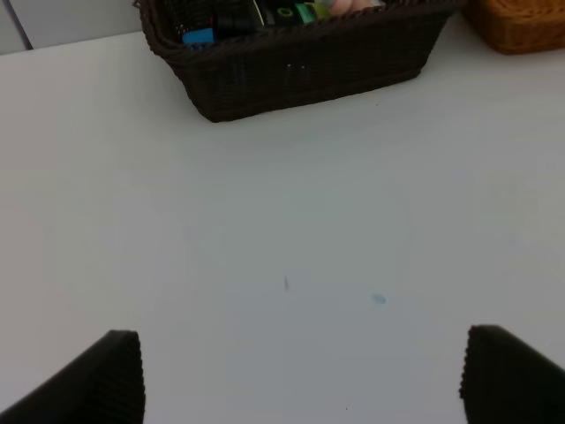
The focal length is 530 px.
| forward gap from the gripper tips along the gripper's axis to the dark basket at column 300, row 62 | 15.1 in |
